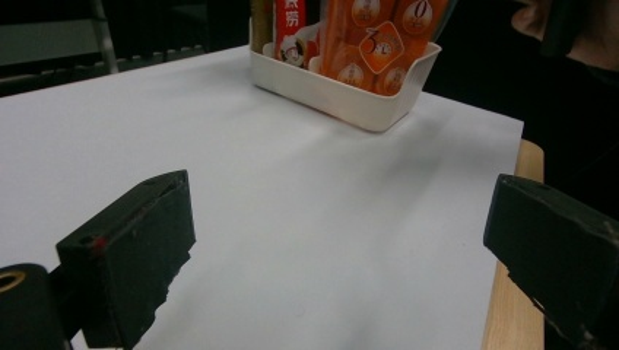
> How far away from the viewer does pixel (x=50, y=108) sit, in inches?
13.3 in from the camera.
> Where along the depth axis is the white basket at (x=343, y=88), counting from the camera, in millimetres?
Roughly 373 mm from the viewpoint.
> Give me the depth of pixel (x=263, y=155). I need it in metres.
Roughly 0.322 m from the viewpoint.
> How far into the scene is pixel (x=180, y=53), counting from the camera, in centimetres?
Approximately 243.8 cm.
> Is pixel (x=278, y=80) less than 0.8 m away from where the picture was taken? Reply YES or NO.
YES
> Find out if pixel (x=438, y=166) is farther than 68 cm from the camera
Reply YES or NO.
NO
